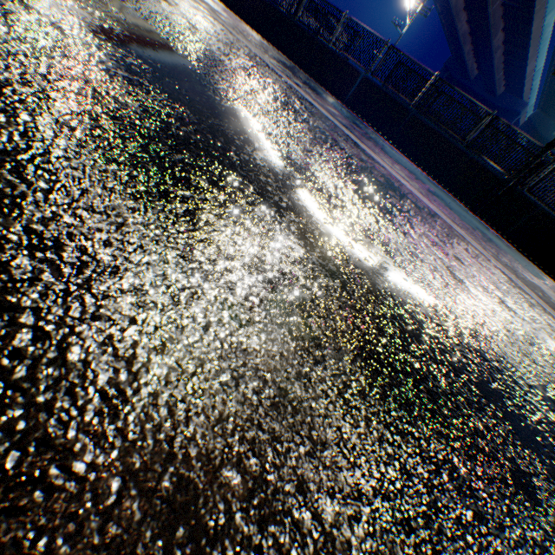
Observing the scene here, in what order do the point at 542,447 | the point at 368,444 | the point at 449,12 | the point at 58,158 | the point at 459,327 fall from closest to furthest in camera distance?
the point at 368,444
the point at 58,158
the point at 542,447
the point at 459,327
the point at 449,12

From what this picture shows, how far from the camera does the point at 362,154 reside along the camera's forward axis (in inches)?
179

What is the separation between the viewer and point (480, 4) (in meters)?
27.0

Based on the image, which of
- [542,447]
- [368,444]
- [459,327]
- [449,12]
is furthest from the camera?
[449,12]

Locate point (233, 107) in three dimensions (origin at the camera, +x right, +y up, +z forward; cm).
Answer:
(-34, 134, 219)

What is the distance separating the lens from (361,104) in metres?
11.9

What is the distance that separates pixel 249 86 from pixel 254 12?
16201mm

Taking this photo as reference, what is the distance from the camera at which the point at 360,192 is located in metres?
2.58

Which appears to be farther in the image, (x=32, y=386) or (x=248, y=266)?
(x=248, y=266)

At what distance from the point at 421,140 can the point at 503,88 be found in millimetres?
54211

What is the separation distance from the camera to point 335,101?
440 inches

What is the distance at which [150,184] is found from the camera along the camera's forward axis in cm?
95

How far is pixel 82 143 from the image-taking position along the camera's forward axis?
2.95ft

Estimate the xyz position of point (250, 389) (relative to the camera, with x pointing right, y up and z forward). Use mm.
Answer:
(-62, -257, 634)

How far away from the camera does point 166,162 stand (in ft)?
3.61

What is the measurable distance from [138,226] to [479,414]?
1.40 metres

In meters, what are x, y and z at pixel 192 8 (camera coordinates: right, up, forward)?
(-1.70, 5.35, 5.51)

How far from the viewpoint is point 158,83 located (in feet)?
5.39

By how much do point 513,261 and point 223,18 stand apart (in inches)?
407

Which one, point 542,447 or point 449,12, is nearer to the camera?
point 542,447

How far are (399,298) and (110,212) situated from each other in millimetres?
1309

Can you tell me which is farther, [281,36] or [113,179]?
[281,36]

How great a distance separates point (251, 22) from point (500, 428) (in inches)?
775
